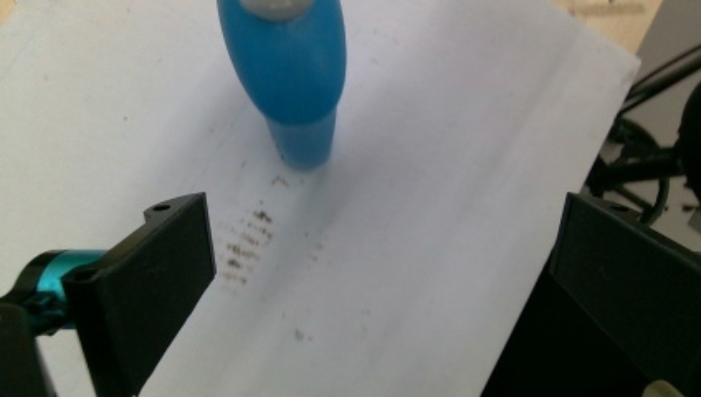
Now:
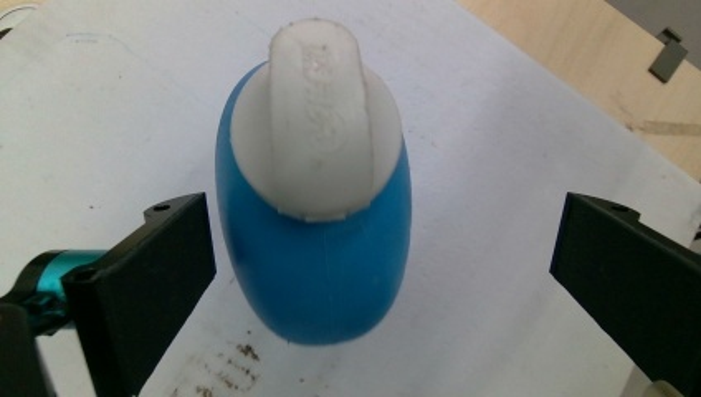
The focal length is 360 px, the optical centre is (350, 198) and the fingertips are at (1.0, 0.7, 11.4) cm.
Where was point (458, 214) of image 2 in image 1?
[421, 97]
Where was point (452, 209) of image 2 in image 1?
[415, 94]
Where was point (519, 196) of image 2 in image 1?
[473, 78]
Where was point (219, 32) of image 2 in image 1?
out of view
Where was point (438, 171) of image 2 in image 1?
[402, 63]
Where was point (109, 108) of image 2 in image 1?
[125, 37]
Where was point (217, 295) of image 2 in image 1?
[234, 176]
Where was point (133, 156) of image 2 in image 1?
[151, 75]
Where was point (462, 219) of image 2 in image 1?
[425, 101]
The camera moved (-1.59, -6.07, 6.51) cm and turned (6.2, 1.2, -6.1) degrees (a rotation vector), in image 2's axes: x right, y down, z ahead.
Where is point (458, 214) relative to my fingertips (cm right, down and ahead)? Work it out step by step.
In image 1: (421, 97)
Lens distortion: small
Corrected for the turn = (421, 97) rotated by (-6.2, -1.2, 6.1) degrees = (420, 146)
Shift in y = 146 − 214 = -68 px
Pixels from centre = 146 − 198 = -52 px
Depth = (focal length × move down − pixels from centre × move ahead) ÷ shift = (360 × (-6.07) − (-52) × 6.51) ÷ (-68) = (-2185.2 − (-338.52)) ÷ (-68) = -1846.68 ÷ (-68) = 27.2 cm
Right of the camera = (x − centre x) × depth ÷ focal length = (458 − 350) × 27.2 ÷ 360 = 8.2 cm
Down from the camera = (y − centre y) × depth ÷ focal length = (214 − 198) × 27.2 ÷ 360 = 1.2 cm
Offset = (right, down, depth) − fingertips = (8.2, 1.2, 27.2) − (1.0, 0.7, 11.4) = (7.2, 0.5, 15.8) cm
Between the fingers? no
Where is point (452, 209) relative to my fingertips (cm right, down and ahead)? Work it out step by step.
In image 1: (415, 94)
Lens distortion: small
Corrected for the turn = (415, 94) rotated by (-6.2, -1.2, 6.1) degrees = (414, 142)
Shift in y = 142 − 209 = -67 px
Pixels from centre = 142 − 198 = -56 px
Depth = (focal length × move down − pixels from centre × move ahead) ÷ shift = (360 × (-6.07) − (-56) × 6.51) ÷ (-67) = (-2185.2 − (-364.56)) ÷ (-67) = -1820.64 ÷ (-67) = 27.2 cm
Right of the camera = (x − centre x) × depth ÷ focal length = (452 − 350) × 27.2 ÷ 360 = 7.7 cm
Down from the camera = (y − centre y) × depth ÷ focal length = (209 − 198) × 27.2 ÷ 360 = 0.8 cm
Offset = (right, down, depth) − fingertips = (7.7, 0.8, 27.2) − (1.0, 0.7, 11.4) = (6.7, 0.1, 15.8) cm
Between the fingers? no
